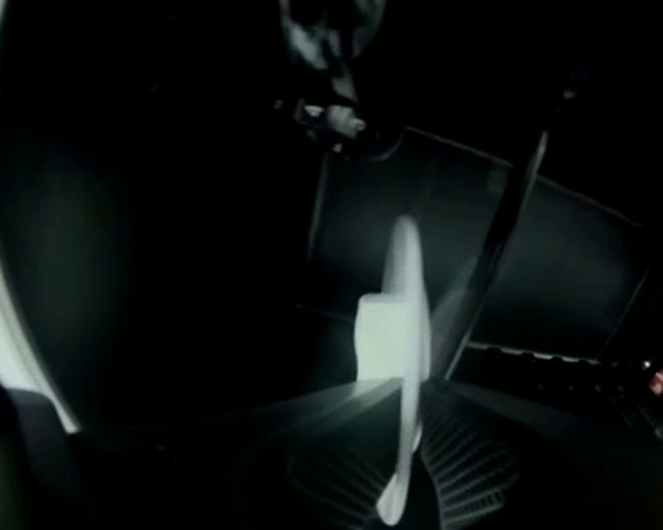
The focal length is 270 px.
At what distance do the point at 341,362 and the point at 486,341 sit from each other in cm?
22.8

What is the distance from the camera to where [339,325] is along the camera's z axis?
0.388 metres

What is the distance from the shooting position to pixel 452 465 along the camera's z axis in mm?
79

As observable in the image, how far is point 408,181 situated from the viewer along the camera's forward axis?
302 millimetres

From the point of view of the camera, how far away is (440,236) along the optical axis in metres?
0.314

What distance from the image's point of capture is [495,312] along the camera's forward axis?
1.113 feet

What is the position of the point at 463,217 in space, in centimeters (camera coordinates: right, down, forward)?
(15.9, -6.0, 29.7)

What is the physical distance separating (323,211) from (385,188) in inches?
3.34

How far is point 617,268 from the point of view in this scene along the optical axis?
0.818 ft

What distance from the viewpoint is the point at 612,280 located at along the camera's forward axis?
25.9cm

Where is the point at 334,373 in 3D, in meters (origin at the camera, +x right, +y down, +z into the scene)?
(-0.001, 0.130, 0.322)

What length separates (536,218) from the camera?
0.269 m

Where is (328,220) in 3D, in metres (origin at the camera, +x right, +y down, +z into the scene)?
(-0.004, -0.057, 0.350)

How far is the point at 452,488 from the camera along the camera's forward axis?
78 millimetres
